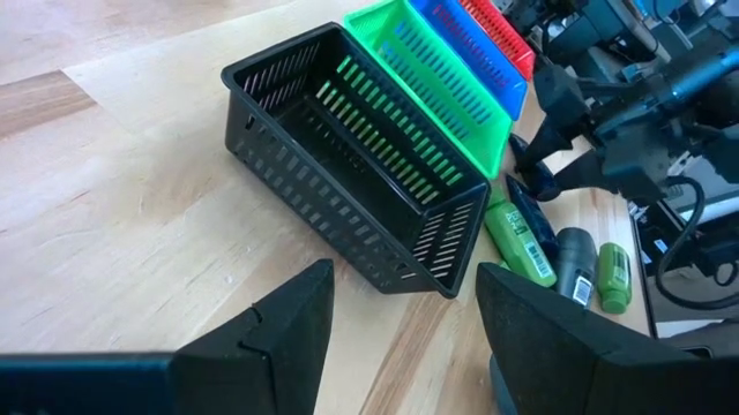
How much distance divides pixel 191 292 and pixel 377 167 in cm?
16.3

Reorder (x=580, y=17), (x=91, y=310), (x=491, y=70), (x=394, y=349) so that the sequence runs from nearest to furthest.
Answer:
1. (x=91, y=310)
2. (x=394, y=349)
3. (x=491, y=70)
4. (x=580, y=17)

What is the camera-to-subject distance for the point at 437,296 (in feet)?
0.867

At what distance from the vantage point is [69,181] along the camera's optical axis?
167 millimetres

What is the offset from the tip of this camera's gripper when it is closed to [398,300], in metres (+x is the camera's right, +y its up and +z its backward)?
(0.007, -0.039, -0.135)

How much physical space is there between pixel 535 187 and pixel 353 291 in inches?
11.32

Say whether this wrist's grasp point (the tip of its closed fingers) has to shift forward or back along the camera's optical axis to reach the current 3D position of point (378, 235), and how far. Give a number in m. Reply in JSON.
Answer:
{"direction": "forward", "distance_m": 0.085}

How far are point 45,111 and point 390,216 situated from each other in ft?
0.664

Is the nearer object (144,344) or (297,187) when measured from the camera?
(144,344)

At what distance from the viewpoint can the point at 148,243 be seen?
175 millimetres

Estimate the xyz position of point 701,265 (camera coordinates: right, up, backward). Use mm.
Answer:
(677, -113, -761)

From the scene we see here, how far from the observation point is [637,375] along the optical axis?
0.051m

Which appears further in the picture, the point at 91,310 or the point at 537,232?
the point at 537,232

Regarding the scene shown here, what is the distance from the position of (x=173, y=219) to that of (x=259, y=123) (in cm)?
6.5

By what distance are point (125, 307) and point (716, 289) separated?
3.391 feet

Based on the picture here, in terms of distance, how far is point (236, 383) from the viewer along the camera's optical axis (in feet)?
0.153

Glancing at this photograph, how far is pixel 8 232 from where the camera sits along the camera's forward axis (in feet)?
0.481

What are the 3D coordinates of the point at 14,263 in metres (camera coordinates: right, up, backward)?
(-0.139, -0.020, -0.143)

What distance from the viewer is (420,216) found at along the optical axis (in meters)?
0.295

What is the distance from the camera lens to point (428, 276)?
0.194 m

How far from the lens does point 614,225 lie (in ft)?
1.834

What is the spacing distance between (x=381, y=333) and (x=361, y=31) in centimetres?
22.6

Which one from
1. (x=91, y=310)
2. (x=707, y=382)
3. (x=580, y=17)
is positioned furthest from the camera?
(x=580, y=17)

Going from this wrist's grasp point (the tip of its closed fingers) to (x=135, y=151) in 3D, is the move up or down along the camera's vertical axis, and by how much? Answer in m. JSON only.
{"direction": "up", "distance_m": 0.050}

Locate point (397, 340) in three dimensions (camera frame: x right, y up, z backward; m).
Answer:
(0.015, -0.079, -0.228)

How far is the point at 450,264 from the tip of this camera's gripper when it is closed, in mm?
115

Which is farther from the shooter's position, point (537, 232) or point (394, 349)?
point (537, 232)
